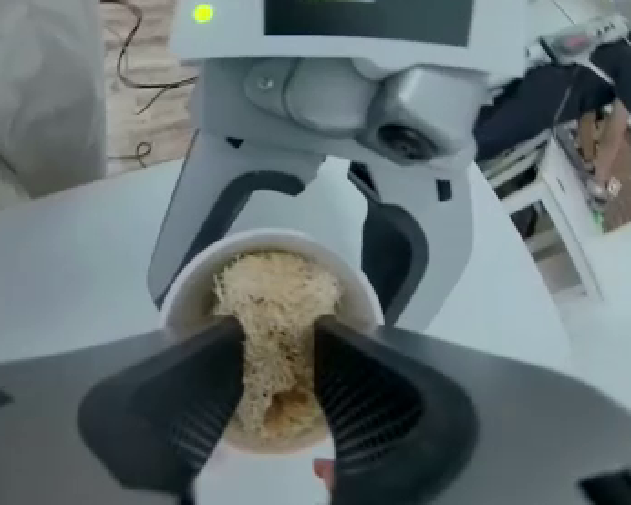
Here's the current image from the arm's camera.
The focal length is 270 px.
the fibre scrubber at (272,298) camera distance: 10.0 cm
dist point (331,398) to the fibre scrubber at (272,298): 3.9 cm
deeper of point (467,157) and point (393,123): Point (467,157)
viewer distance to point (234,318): 9.5 cm
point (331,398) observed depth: 8.9 cm
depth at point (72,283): 13.5 cm
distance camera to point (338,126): 8.4 cm
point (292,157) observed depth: 10.1 cm
